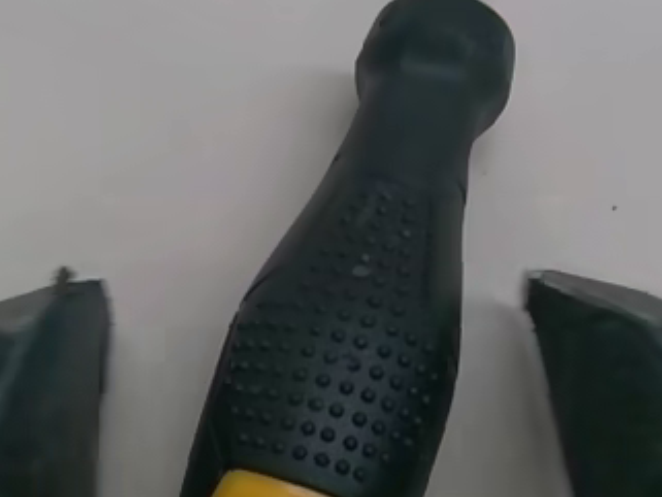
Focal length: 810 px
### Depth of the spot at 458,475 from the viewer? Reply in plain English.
The range from the camera to the spot at 458,475 is 9.6cm.

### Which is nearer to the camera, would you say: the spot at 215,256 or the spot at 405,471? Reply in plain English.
Comparing how far the spot at 215,256 and the spot at 405,471 are from the camera, the nearer is the spot at 405,471.

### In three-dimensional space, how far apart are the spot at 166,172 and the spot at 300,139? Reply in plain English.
The distance of the spot at 166,172 from the spot at 300,139 is about 2.0cm.

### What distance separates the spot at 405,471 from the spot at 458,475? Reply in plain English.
The vector from the spot at 405,471 to the spot at 458,475 has a length of 1.9cm.

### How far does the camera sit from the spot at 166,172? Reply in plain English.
By my estimate, the spot at 166,172 is 11.1cm from the camera.

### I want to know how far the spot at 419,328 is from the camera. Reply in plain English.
In this image, the depth of the spot at 419,328 is roughly 8.6cm.

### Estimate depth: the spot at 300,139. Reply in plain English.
From the viewpoint of this photo, the spot at 300,139 is 11.7cm away.

